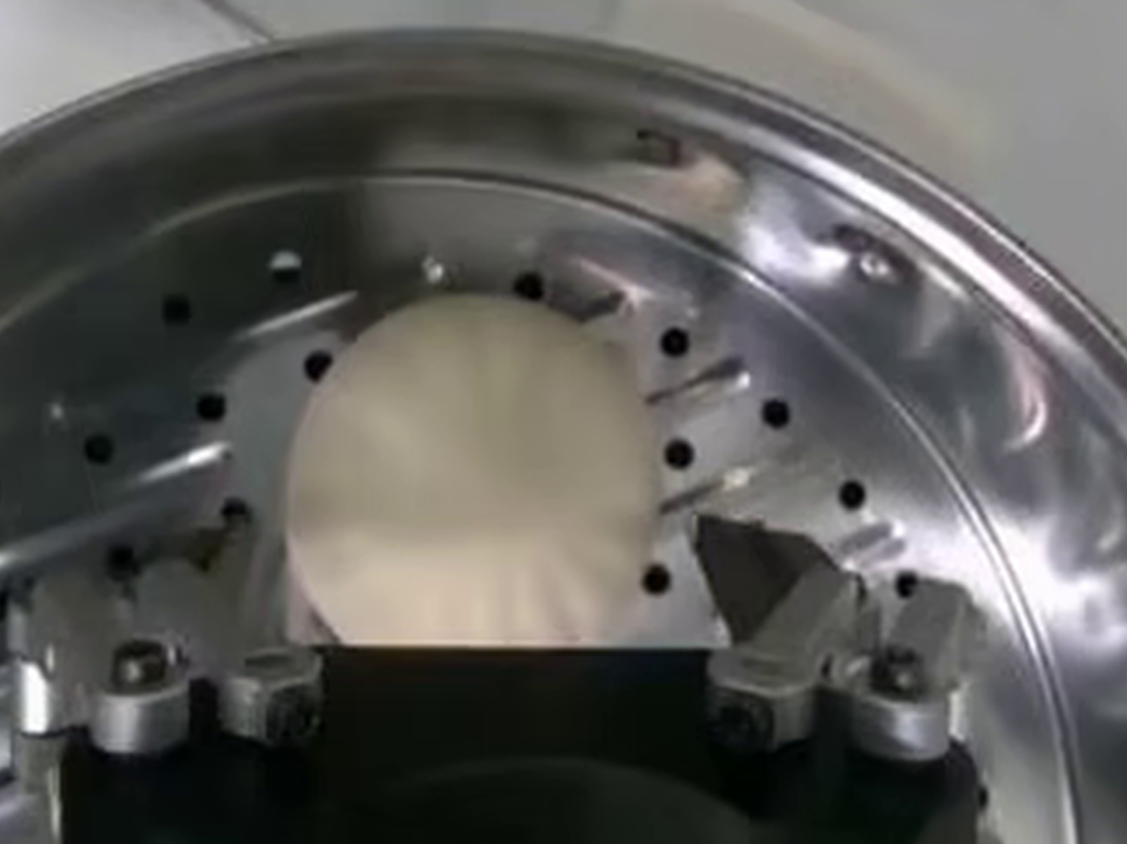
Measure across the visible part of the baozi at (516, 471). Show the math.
Physical size ~ 7.3 cm
Edges: (288, 471), (663, 471)
Size in pixels = 663 - 288 = 375 px
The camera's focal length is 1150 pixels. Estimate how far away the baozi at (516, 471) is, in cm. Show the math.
Distance from the camera = focal length * physical size / size in pixels = 1150 * 7.3 / 375 = 22.4 cm
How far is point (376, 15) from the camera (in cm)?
42.2
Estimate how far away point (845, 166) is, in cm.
20.2
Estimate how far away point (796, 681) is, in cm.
15.1
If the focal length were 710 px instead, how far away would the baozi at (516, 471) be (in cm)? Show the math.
Distance from the camera = focal length * physical size / size in pixels = 710 * 7.3 / 375 = 13.8 cm
